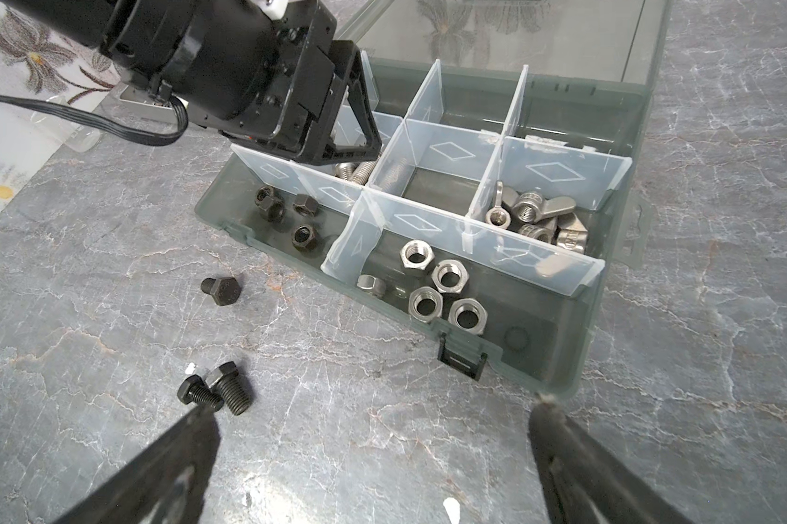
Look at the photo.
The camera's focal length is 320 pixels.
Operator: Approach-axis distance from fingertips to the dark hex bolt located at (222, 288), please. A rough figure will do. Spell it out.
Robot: Six inches
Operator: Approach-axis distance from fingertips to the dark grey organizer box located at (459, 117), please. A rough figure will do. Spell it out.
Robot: Ten inches
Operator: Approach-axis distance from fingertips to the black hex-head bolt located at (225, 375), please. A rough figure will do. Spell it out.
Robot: Four inches
